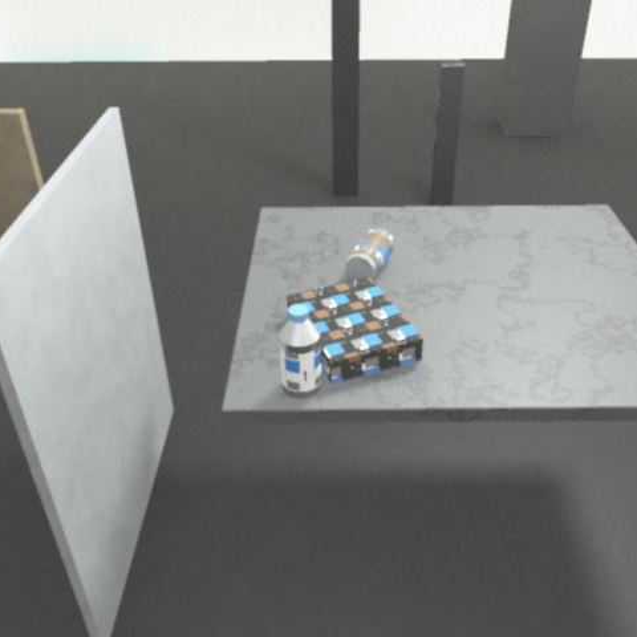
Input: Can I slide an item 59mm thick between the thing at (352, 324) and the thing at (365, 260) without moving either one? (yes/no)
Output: no
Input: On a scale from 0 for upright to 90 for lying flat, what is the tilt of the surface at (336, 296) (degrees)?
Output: roughly 90°
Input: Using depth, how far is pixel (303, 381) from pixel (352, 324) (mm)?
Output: roughly 161mm
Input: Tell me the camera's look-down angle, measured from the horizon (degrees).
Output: roughly 34°
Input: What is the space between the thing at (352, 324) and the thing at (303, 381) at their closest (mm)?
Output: roughly 15mm
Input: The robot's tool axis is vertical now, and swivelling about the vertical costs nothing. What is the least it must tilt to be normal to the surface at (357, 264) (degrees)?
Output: roughly 89°
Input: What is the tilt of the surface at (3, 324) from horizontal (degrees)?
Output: roughly 90°
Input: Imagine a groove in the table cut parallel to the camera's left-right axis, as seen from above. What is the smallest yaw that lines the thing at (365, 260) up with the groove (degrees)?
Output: roughly 67°
